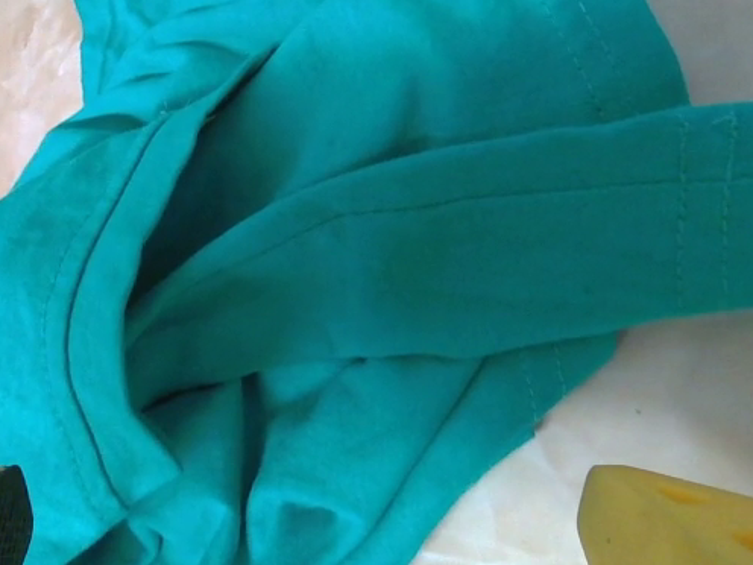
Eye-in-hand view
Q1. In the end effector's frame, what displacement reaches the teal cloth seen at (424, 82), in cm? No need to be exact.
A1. 3 centimetres right; 5 centimetres up; 6 centimetres forward.

